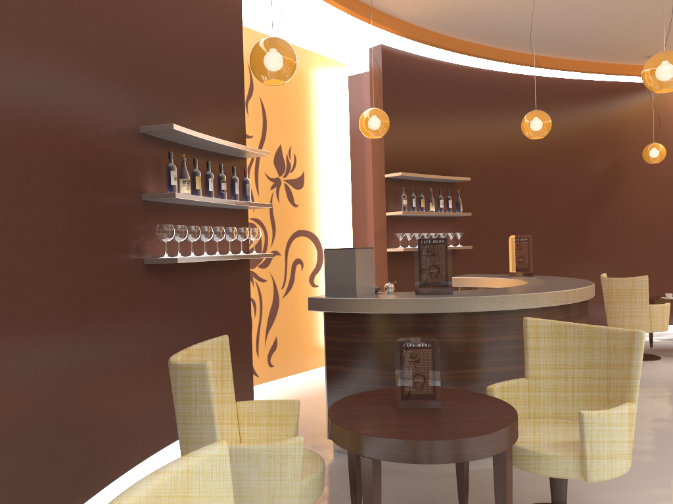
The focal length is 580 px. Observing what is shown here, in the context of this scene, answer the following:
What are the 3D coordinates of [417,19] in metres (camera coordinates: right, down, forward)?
(0.92, -2.64, 6.60)

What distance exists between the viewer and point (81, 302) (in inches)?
125

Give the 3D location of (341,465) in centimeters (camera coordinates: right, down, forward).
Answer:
(3, 142, 386)

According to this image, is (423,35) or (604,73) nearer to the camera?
(423,35)

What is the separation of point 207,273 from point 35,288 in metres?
1.84

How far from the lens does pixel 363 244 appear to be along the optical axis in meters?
7.96

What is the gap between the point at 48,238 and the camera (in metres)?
2.90

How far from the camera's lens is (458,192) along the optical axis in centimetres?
745

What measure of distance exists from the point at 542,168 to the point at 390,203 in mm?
2792

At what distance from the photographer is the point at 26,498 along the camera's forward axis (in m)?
2.67

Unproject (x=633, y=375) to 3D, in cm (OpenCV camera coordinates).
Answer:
(140, 59, 276)

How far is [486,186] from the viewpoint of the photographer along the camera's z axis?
789cm

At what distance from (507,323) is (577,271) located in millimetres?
5198

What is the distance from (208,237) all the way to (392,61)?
12.3 feet

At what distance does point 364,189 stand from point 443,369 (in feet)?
14.5

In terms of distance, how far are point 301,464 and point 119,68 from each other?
2656 millimetres

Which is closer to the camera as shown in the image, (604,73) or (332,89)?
(332,89)

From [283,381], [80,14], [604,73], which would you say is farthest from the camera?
[604,73]

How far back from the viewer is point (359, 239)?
8008 millimetres

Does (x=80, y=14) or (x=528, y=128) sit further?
(x=528, y=128)

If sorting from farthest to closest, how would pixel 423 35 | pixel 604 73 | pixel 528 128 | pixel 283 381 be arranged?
pixel 604 73
pixel 423 35
pixel 283 381
pixel 528 128

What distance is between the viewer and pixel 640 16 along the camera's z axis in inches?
264

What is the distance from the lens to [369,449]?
2381mm
